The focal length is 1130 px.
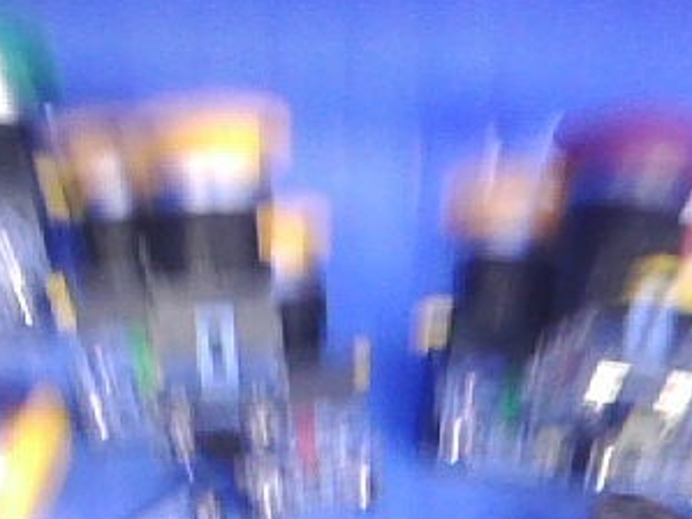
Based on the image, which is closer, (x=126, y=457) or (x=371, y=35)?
(x=126, y=457)

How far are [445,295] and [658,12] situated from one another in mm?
104

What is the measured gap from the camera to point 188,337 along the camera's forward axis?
0.259 m

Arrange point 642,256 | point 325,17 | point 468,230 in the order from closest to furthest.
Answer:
point 642,256
point 468,230
point 325,17

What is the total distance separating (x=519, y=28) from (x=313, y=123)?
6.7 cm

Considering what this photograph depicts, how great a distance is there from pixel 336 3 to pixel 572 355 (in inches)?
4.90

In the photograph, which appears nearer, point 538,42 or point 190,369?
point 190,369

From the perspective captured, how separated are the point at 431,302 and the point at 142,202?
8.4cm

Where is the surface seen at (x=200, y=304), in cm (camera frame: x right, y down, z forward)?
(-3.3, 1.0, 25.5)

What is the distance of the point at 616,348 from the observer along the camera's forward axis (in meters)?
0.261

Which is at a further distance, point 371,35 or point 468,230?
point 371,35

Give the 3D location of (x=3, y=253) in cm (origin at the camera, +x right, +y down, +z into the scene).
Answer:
(-8.3, -0.2, 26.7)

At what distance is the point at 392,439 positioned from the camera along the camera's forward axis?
0.302 metres

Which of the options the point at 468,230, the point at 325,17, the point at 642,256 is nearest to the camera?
the point at 642,256

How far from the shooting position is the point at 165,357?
10.32 inches

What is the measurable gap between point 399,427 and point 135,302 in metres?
0.081

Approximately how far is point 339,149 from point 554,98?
0.210ft

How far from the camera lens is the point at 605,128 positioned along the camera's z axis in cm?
28.3

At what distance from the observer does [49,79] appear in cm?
29.3

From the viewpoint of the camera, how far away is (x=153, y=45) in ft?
1.059

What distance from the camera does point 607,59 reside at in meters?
0.342

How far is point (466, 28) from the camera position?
337mm

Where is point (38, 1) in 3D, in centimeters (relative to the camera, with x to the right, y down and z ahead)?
(-8.7, -7.3, 31.7)
